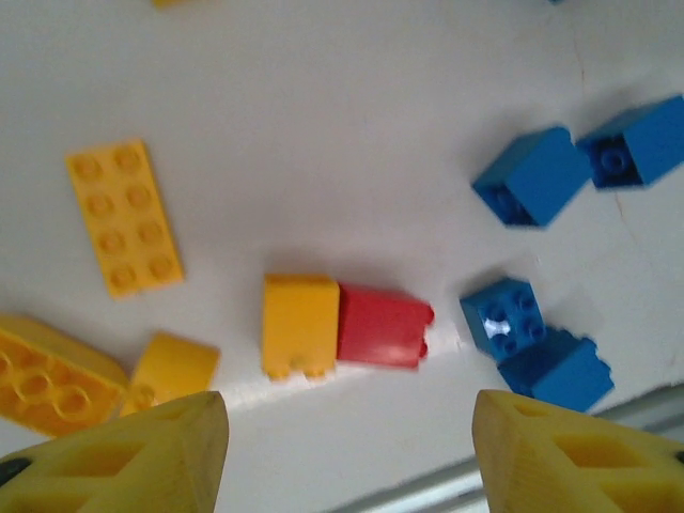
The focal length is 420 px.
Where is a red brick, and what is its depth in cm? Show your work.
Pixel: (383, 326)
Edge pixels: (339, 322), (424, 331)
Size in pixels = sqrt((424 - 339)**2 + (331 - 322)**2) = 85 px
Actual size ~ 3.9 cm
Depth = focal length * actual size / size in pixels = 420 * 3.9 / 85 = 19.3 cm
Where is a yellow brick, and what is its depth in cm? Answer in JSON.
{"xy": [299, 324], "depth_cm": 17.6}
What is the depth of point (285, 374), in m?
0.178
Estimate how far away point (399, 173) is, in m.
0.211
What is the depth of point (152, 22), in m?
0.182
